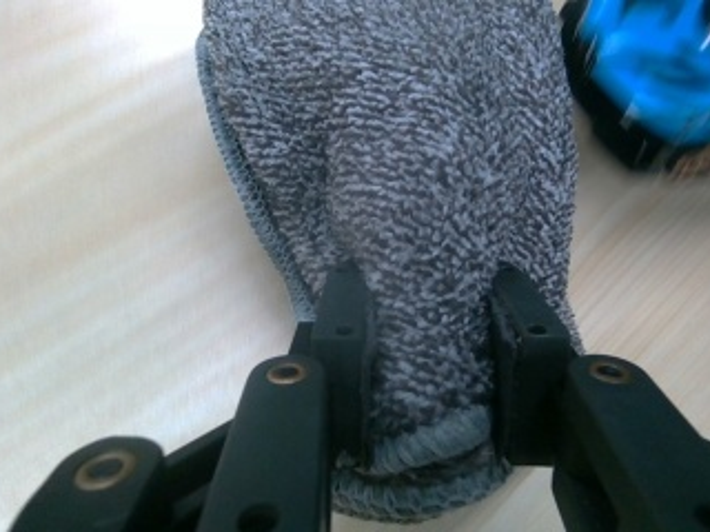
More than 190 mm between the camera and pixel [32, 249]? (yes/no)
No
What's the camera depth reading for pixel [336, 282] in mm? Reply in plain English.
In camera coordinates, pixel [336, 282] has a depth of 91 mm.
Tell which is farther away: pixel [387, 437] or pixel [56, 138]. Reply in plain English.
Of pixel [387, 437] and pixel [56, 138], the one farther from the camera is pixel [56, 138].
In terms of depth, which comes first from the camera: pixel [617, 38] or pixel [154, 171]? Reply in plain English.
Between pixel [617, 38] and pixel [154, 171], the lens is nearest to pixel [617, 38].
